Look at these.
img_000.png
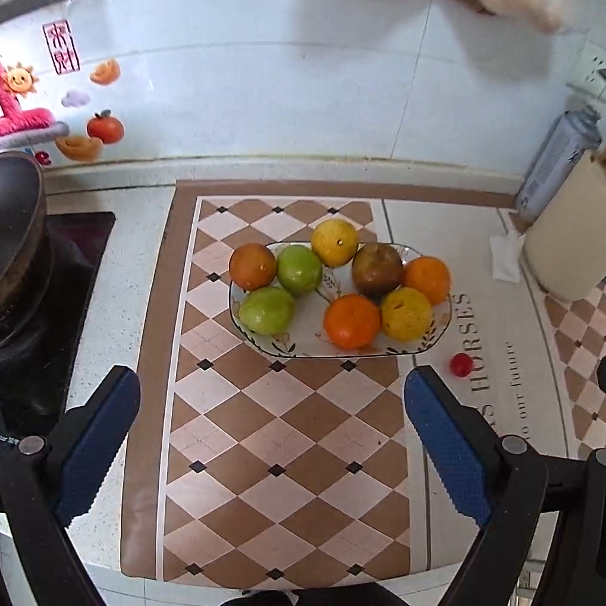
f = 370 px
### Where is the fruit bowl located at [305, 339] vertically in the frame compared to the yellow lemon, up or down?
down

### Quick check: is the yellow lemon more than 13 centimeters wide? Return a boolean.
false

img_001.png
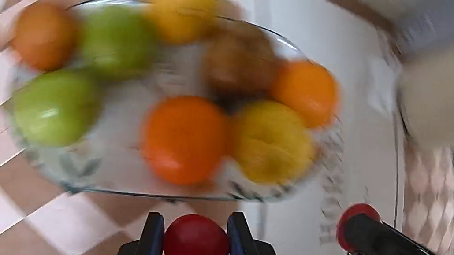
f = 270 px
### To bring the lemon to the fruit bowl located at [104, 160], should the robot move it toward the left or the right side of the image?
left

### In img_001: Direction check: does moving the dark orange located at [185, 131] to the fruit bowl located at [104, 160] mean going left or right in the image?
left

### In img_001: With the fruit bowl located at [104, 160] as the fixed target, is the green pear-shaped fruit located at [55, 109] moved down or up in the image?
down

